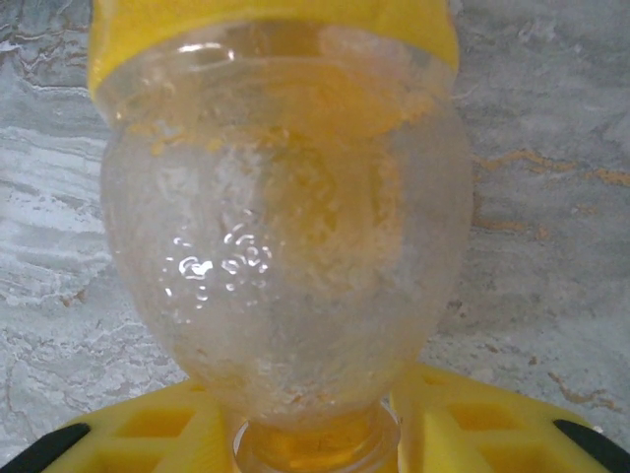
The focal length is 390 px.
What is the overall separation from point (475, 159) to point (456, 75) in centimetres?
2.1

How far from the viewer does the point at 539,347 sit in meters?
0.09

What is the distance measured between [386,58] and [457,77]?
3.2 centimetres

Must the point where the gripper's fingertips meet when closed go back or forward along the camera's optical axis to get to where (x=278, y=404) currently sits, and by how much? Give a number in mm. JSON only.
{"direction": "back", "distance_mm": 34}

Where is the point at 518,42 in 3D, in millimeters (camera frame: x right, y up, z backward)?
(47, 45, -88)

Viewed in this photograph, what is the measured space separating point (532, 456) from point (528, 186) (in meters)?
0.06

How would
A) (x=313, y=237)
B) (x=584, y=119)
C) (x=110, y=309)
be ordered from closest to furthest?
(x=313, y=237)
(x=584, y=119)
(x=110, y=309)

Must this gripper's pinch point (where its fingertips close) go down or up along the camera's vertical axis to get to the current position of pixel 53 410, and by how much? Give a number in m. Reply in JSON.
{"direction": "down", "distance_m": 0.027}

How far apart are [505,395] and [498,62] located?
0.07m

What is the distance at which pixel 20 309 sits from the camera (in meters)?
0.14

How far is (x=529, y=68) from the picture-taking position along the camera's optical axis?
0.09 metres

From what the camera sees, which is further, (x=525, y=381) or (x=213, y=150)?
(x=525, y=381)

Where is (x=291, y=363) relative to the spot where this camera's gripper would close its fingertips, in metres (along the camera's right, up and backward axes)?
(-0.005, 0.017, 0.036)

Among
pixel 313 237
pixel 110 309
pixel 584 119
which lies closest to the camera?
pixel 313 237

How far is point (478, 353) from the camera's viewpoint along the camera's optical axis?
95 mm

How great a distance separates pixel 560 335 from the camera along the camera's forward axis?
0.09 m

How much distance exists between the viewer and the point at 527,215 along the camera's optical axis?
90mm

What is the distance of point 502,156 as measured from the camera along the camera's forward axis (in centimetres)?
9.1

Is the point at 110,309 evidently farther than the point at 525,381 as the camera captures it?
Yes

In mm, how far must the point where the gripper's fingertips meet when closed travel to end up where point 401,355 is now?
35

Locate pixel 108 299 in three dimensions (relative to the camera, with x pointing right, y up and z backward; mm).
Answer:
(-69, -21, -127)

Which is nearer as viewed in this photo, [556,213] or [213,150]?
[213,150]

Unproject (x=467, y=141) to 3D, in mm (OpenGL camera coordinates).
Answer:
(36, 23, -92)

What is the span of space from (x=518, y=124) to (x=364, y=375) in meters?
0.07

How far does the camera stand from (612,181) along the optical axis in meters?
0.09

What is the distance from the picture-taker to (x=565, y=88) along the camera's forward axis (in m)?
0.09

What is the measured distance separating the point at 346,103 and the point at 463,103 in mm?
46
